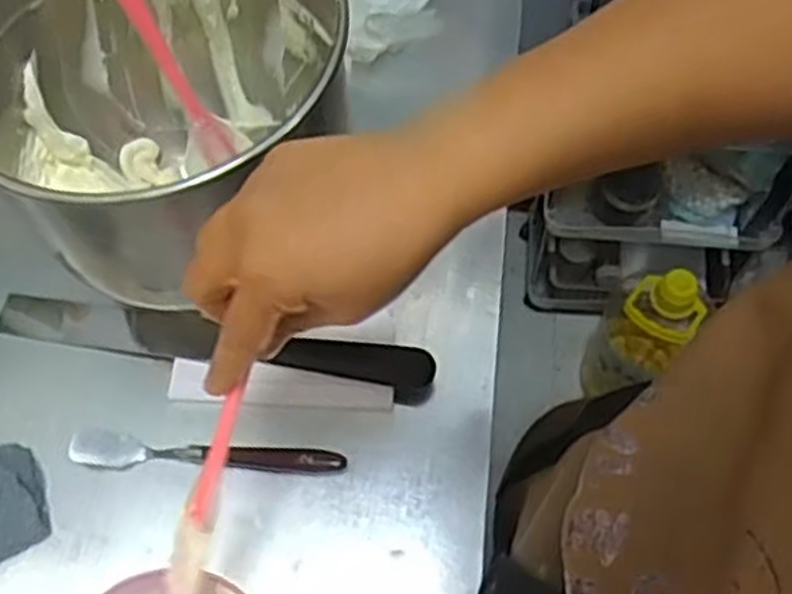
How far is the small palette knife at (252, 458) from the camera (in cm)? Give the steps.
Edge pixels: (68, 446), (344, 471)
True span across the view ≈ 18.1 cm
Span in the image = √((344 − 68)² + (471 − 446)²) = 277 px
Focal length ≈ 870 px
Distance = focal length × true span / span in the image = 870 × 18.1 / 277 = 56.8 cm
